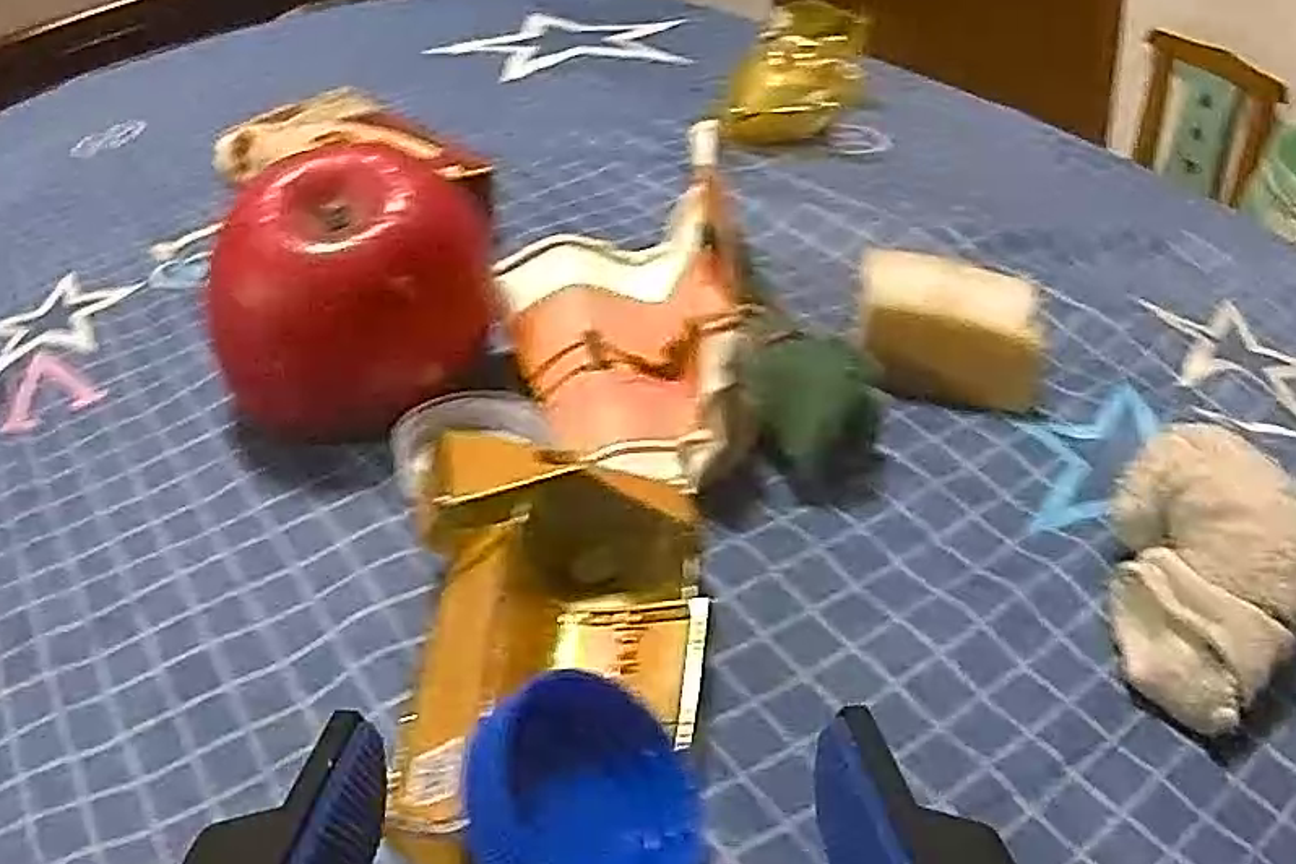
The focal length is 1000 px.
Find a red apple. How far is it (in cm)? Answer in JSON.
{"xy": [343, 294], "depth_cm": 22.3}
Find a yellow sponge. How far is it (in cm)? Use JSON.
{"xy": [952, 327], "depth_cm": 22.7}
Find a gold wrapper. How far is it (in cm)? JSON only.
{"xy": [798, 75], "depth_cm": 38.0}
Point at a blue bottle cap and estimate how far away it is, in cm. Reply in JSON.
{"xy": [587, 806], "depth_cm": 13.2}
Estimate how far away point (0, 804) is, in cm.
15.6
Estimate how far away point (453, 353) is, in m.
0.241
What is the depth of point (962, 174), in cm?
33.9
